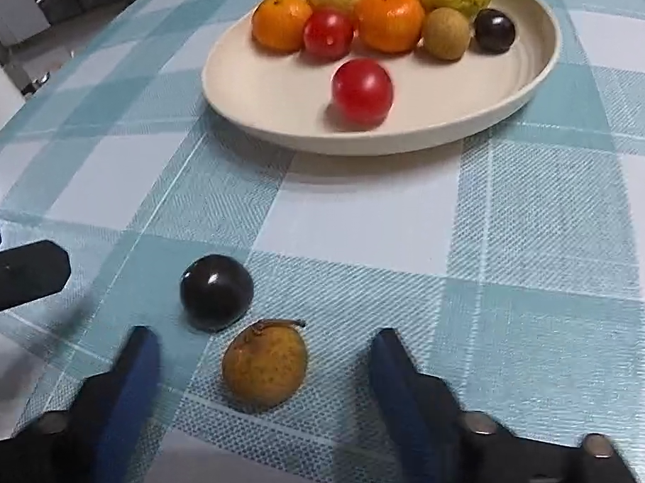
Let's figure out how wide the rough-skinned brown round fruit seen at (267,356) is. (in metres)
Roughly 0.025 m.

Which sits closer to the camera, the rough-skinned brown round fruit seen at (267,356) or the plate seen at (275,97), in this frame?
The rough-skinned brown round fruit.

